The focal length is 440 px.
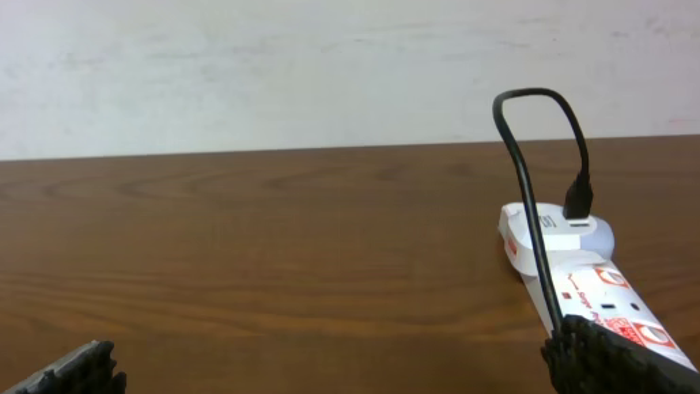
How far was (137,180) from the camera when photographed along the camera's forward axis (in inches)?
22.27

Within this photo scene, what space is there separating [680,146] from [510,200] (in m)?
0.264

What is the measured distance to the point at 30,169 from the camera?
623mm

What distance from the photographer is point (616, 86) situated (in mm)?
577

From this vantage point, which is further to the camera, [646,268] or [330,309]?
[646,268]

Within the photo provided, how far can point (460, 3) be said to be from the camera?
21.05 inches

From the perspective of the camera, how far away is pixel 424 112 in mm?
601

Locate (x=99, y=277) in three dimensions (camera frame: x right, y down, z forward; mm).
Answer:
(-232, 75, 388)

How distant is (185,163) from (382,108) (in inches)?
11.18

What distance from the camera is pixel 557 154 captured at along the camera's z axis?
1.871ft

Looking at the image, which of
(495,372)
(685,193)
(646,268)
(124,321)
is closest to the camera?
(495,372)

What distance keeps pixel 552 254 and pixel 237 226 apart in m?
0.294

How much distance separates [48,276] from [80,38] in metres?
0.340

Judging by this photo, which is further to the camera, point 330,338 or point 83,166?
point 83,166

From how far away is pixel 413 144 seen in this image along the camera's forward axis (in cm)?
62.2

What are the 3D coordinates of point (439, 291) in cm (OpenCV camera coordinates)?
(7.1, 7.6, 35.8)

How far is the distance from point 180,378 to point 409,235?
0.779 ft

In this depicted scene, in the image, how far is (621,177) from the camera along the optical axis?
0.509 metres

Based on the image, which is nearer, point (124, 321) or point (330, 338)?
point (330, 338)

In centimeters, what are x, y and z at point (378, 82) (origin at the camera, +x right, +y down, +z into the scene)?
(3.6, -14.9, 58.4)

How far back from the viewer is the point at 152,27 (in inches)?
21.84

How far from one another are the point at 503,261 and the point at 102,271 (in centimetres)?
36.7

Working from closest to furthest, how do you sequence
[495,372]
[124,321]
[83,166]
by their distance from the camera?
[495,372], [124,321], [83,166]
